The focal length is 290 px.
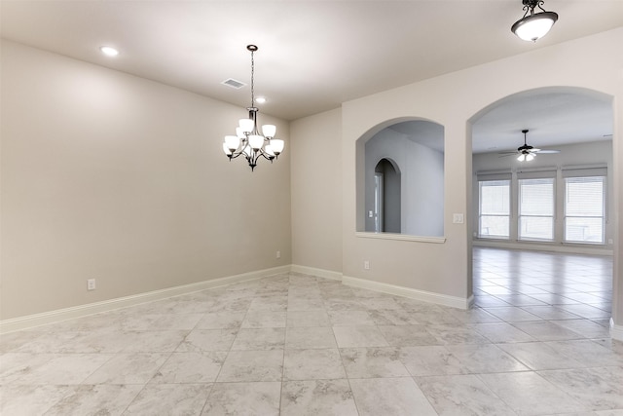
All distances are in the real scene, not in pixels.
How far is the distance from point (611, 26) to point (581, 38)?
0.73 feet

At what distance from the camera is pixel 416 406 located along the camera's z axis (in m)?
1.93

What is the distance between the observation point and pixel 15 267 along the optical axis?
3.12 meters

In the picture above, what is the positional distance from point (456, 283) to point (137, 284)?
426 centimetres

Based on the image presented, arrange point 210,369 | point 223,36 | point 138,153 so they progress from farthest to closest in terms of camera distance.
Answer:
point 138,153
point 223,36
point 210,369

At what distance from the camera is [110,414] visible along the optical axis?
73.8 inches

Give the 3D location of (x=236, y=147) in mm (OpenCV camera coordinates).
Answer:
(-849, -679, 3281)

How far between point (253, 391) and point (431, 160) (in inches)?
323

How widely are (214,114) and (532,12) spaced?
13.6 ft

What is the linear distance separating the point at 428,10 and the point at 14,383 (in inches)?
178

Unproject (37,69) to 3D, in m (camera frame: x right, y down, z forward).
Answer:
(-3.05, -1.54, 3.24)

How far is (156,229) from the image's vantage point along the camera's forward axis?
4.13 m

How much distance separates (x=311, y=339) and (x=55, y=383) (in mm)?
2057

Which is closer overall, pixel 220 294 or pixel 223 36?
pixel 223 36

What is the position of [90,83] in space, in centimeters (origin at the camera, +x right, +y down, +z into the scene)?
(-273, -154, 359)

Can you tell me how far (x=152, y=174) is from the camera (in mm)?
4098

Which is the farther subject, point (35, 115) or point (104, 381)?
point (35, 115)

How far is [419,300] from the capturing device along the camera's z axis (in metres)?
4.10

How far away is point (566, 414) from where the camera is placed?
184 centimetres

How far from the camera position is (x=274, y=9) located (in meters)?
2.56

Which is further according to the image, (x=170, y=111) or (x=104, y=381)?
(x=170, y=111)

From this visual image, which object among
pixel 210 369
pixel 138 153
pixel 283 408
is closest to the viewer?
pixel 283 408

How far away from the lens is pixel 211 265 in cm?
474
